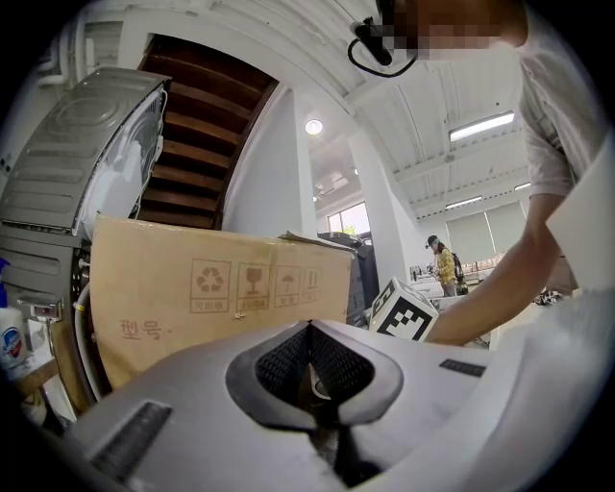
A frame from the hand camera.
- camera-to-point at 214,126 distance (meters): 1.08
- depth to the point at 175,250 (meters): 0.14
- the point at 209,124 / the point at 214,126 distance (meters): 0.06
- depth to the point at 202,278 (meters): 0.16
- camera proximity the point at 356,227 vs the point at 416,128: point at 416,128
- the point at 192,194 distance from the point at 202,278 (meters): 1.95
